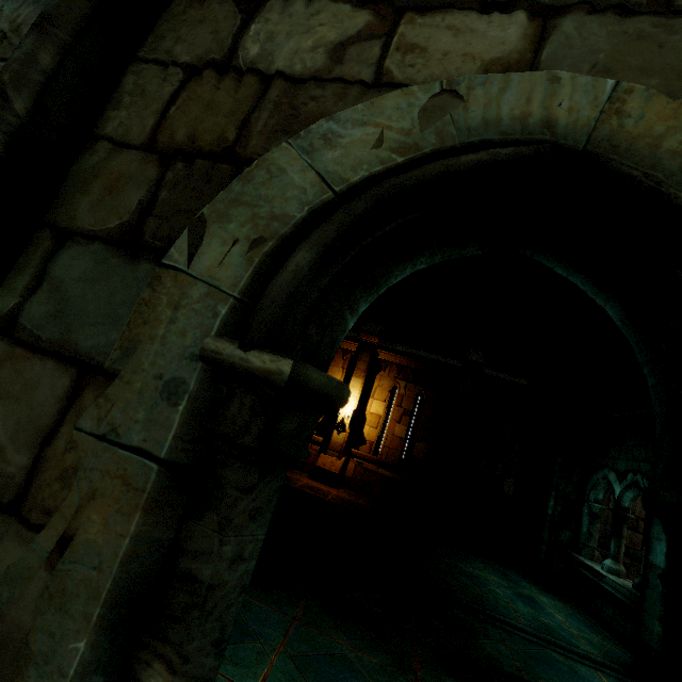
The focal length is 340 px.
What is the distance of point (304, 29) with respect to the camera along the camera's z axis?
0.95 meters

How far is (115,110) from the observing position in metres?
0.98

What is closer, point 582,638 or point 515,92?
point 515,92

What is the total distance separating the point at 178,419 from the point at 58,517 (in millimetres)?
298

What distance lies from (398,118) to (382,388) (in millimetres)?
11982

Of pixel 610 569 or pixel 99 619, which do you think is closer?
pixel 99 619

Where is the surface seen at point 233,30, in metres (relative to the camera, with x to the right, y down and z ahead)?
(-0.31, -0.91, 1.00)

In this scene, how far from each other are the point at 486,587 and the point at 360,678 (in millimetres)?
4694

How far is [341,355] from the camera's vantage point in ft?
43.0

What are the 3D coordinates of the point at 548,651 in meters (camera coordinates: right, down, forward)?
(2.93, 4.38, 4.81)

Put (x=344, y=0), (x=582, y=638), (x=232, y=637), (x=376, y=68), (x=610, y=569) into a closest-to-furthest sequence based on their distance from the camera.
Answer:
1. (x=376, y=68)
2. (x=344, y=0)
3. (x=232, y=637)
4. (x=582, y=638)
5. (x=610, y=569)

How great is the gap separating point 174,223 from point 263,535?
752 mm

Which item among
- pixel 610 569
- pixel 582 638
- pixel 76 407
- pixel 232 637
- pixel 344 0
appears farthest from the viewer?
pixel 610 569

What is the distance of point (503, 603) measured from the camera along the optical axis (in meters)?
6.06

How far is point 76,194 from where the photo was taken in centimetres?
91

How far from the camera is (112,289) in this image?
0.81 m

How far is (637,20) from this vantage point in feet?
2.60

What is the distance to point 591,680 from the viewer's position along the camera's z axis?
4426mm

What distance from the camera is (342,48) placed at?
3.02 ft

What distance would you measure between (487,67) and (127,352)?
3.52 ft

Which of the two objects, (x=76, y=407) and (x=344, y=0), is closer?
(x=76, y=407)

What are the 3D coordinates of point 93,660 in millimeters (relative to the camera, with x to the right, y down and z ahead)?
(-436, 562, 601)

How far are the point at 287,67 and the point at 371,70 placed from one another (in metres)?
0.23
